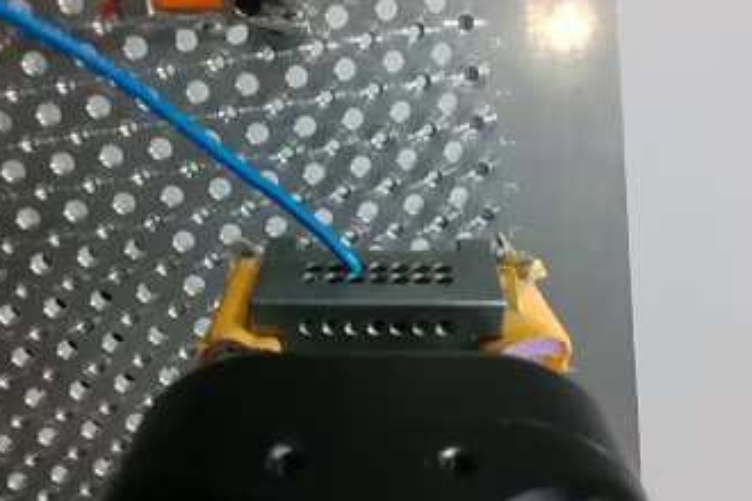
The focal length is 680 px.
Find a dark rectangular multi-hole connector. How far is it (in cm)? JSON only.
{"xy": [422, 301], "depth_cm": 11.5}
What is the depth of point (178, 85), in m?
0.277
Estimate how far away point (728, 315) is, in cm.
36.8
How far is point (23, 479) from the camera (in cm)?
32.2
